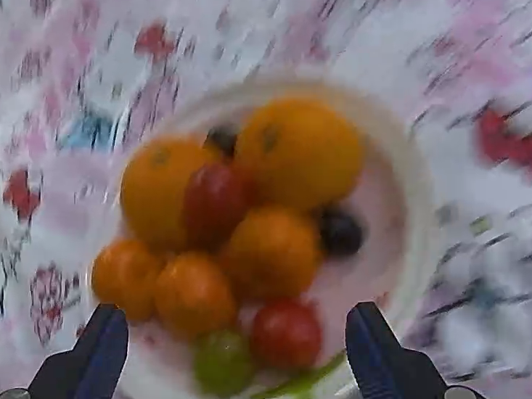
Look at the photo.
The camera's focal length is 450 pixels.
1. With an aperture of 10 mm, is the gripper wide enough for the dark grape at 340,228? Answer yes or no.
No.
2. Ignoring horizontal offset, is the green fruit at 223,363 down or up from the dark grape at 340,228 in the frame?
Down.
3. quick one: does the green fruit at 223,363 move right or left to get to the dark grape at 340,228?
Right.
